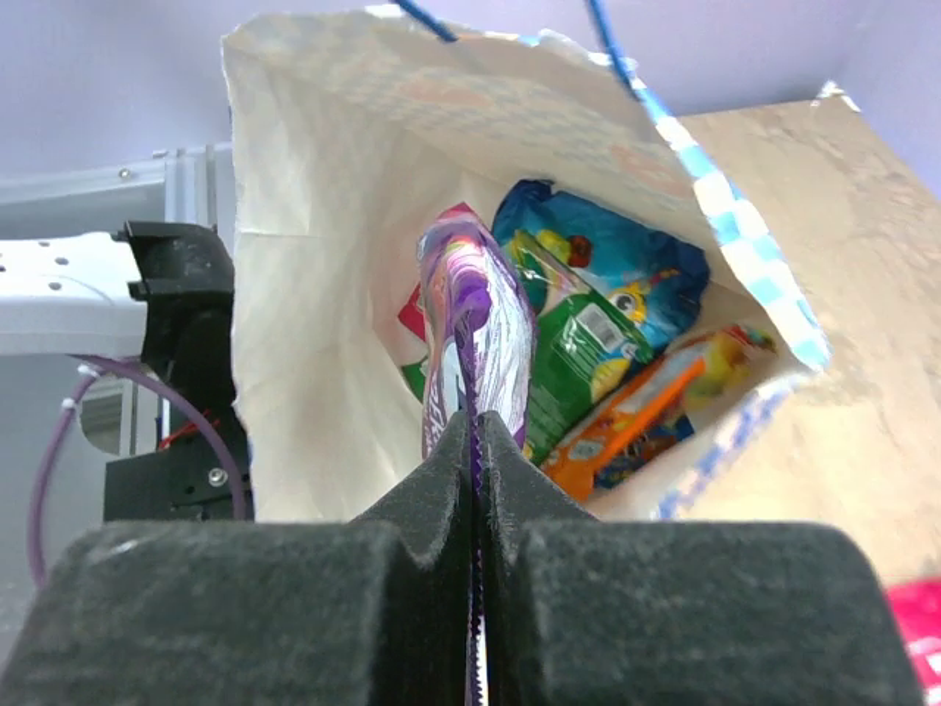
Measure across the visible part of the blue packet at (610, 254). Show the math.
Physical span ≈ 16.0 cm
Endpoints: (513, 187), (697, 314)
Apparent span = √((697 - 513)² + (314 - 187)²) = 224 px
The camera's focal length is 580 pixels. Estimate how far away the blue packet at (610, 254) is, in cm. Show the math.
Distance = focal length × physical span / apparent span = 580 × 16.0 / 224 = 41.4 cm
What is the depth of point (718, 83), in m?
0.715
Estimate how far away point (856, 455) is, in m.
0.469
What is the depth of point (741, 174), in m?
0.645
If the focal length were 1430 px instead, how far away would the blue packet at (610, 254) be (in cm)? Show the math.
Distance = focal length × physical span / apparent span = 1430 × 16.0 / 224 = 102.1 cm
